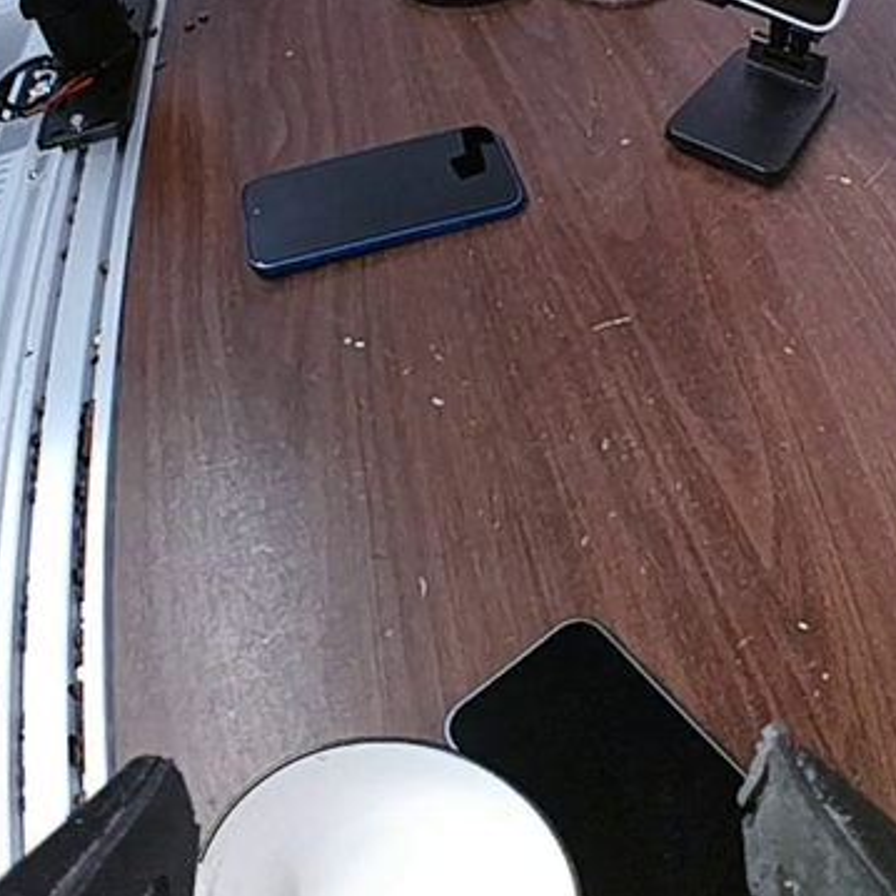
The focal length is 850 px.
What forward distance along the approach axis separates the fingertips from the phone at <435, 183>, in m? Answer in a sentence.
The remaining forward travel before the fingers are even with the phone at <435, 183> is 0.384 m.
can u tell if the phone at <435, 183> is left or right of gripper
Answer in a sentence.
From the hand's current position, the phone at <435, 183> is to the left.
